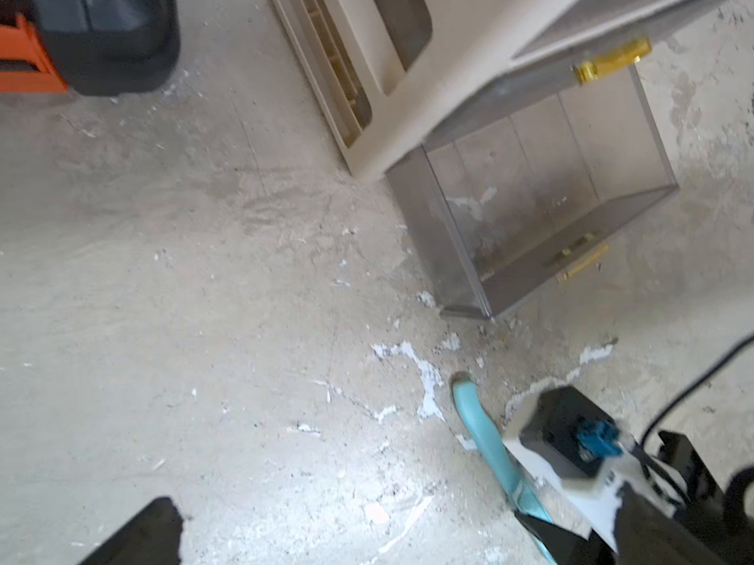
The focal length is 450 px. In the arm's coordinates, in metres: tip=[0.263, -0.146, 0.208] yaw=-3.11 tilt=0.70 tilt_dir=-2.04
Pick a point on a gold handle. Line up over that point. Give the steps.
Gold handle: at (635, 49)
Where the gripper would land: (283, 399)
Error right in the picture ≈ 0.143 m
Error up in the picture ≈ 0.166 m
Picture right, in the arm's axes = (cos(yaw), sin(yaw)) = (cos(-3.11), sin(-3.11)) = (-1.000, -0.032)
Picture up, in the arm's axes = (-sin(yaw), cos(yaw)) = (0.032, -1.000)
Move = error right × picture right + error up × picture up = 0.143 × (-1.000, -0.032) + 0.166 × (0.032, -1.000) = (-0.138, -0.171) m
New position = tip + move = (0.263, -0.146) + (-0.138, -0.171) = (0.125, -0.317) m
Length of the move = √((-0.138)² + (-0.171)²) = 0.220 m
Lined up already (within 0.02 m)? 0.220 ≥ 0.02, so no
